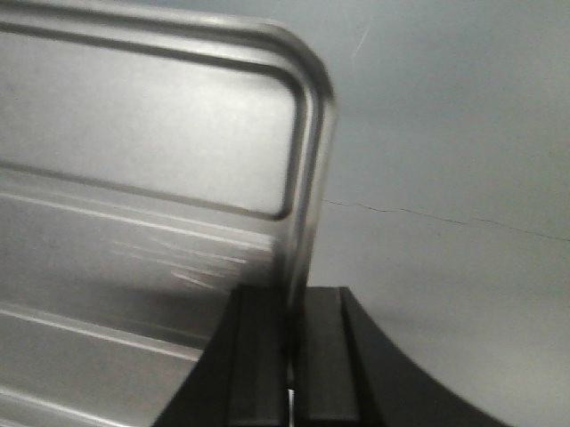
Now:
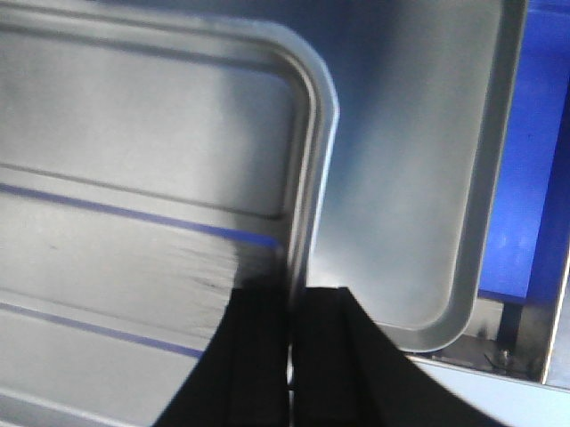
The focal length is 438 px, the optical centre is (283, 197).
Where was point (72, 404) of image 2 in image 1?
[72, 404]
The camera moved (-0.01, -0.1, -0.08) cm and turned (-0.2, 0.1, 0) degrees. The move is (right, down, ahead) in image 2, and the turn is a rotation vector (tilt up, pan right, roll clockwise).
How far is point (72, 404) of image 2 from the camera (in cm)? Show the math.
In image 1: (72, 404)
Lens distortion: small
With the camera's turn undone = (72, 404) rotated by (0.2, -0.1, 0) degrees = (71, 402)
Disparity in y = 402 − 404 = -2 px, too small to triangulate
Estimated depth ≈ 15.1 cm
